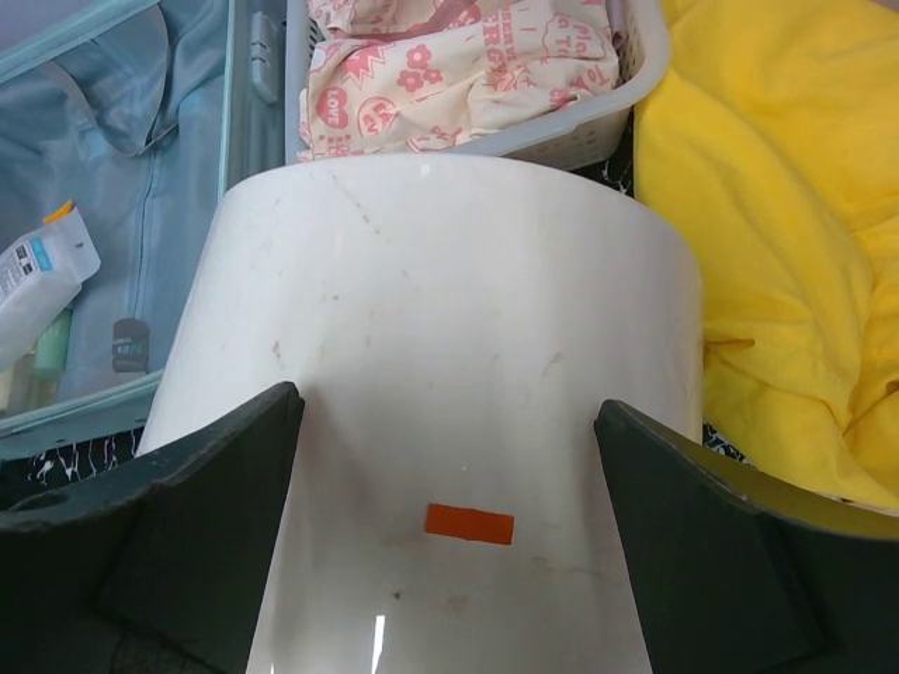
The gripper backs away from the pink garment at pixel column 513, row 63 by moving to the left.
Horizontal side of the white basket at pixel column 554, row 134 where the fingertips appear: left
